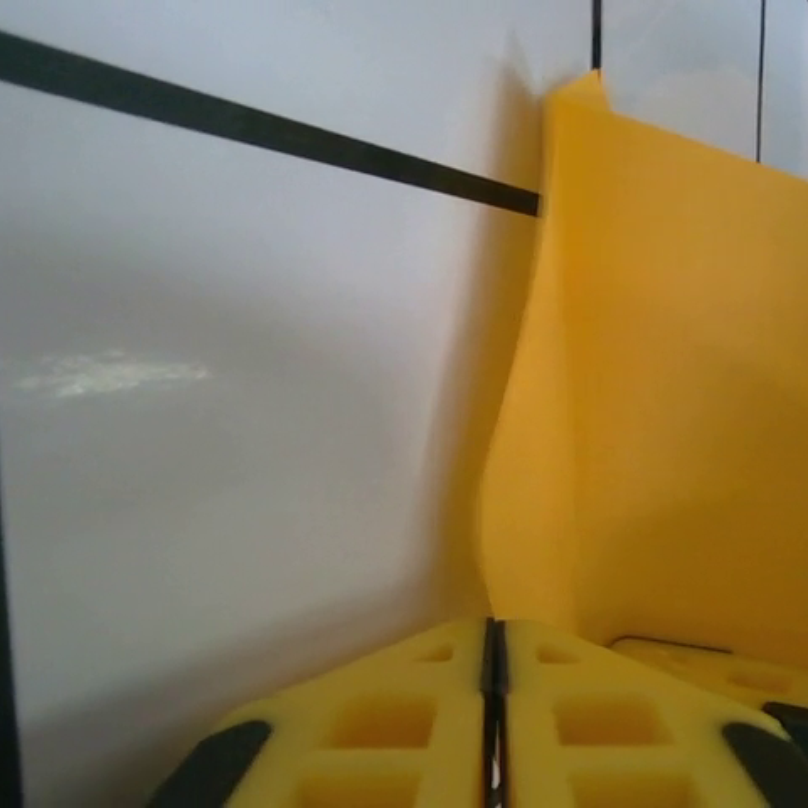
how far till the fingertips are even with the paper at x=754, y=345
[centimetres] Digits only.
Answer: 3.5
How far to the left or right of where the gripper is pointing is the paper? [centimetres]
Answer: right by 4.3
From the gripper's perspective, how far above or below its aim is the paper? [centimetres]
Answer: up by 3.3
